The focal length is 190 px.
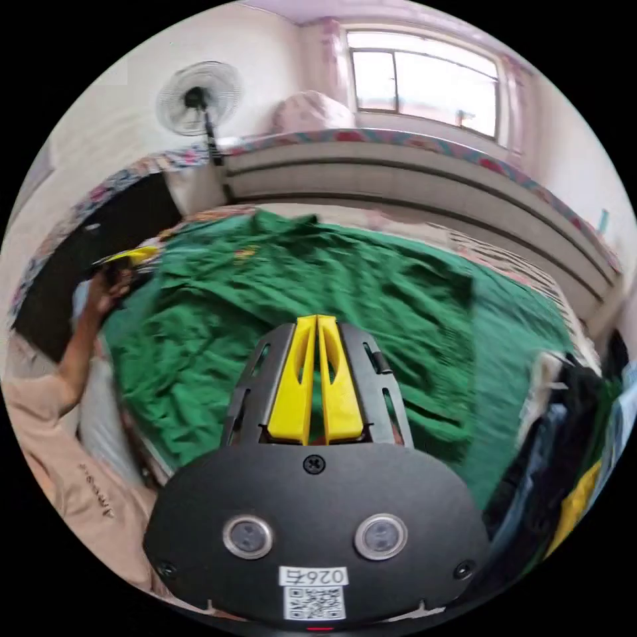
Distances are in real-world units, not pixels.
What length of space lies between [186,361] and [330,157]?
61.45 inches

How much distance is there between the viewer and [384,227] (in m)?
0.67

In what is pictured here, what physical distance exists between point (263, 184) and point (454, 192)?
5.186ft

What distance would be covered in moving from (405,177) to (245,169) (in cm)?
138.6

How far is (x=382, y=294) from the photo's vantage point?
1.365 feet

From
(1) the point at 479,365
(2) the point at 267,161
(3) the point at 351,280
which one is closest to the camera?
(1) the point at 479,365

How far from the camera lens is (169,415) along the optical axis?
10.75 inches

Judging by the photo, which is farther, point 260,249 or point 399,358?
point 260,249

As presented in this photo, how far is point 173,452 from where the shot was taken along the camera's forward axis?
0.23m

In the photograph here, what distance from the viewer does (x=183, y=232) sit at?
0.89m

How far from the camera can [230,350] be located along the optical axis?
381 millimetres

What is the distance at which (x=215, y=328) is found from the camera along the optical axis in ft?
1.37

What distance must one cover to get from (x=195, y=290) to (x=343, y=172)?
53.46 inches

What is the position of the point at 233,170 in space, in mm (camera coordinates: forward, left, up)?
(1301, 826, 1462)

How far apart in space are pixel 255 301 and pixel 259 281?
0.326 ft

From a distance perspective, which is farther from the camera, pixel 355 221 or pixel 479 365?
pixel 355 221

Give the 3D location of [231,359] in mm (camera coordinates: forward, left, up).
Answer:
(370, 191, -75)

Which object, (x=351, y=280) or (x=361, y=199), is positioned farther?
(x=361, y=199)

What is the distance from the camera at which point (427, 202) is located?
1.07 meters

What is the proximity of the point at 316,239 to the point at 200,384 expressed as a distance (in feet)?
1.67

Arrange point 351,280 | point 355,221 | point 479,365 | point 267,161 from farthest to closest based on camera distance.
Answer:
point 267,161 > point 355,221 > point 351,280 > point 479,365

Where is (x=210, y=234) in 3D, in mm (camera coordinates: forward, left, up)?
(785, 556, 453)

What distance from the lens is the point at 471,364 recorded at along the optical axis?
11.91 inches
